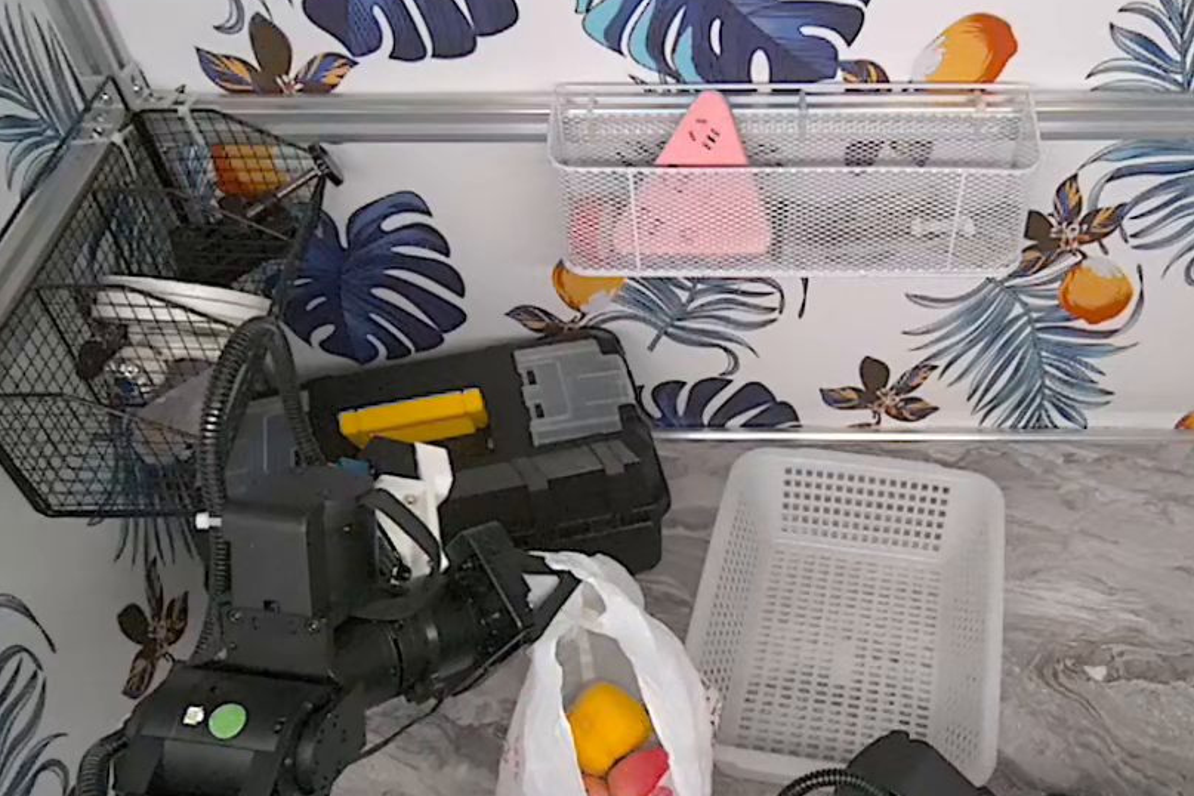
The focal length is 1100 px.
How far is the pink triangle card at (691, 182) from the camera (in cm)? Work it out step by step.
Real size: about 12.0 cm
Opposite edges: (691, 105), (691, 258)
Apparent size = 258 - 105 = 153 px
Distance from the camera = focal length * real size / apparent size = 1100 * 12.0 / 153 = 86.3 cm
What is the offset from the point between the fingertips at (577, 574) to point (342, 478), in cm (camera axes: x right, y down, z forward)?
-8.8, -4.8, -16.3
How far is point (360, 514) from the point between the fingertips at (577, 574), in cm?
19.3
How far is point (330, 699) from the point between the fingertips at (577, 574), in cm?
22.6
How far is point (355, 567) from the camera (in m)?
0.525
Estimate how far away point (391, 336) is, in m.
1.174
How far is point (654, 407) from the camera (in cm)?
125.9
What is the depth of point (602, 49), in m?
0.917
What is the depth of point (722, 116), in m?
0.905
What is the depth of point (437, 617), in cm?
58.4
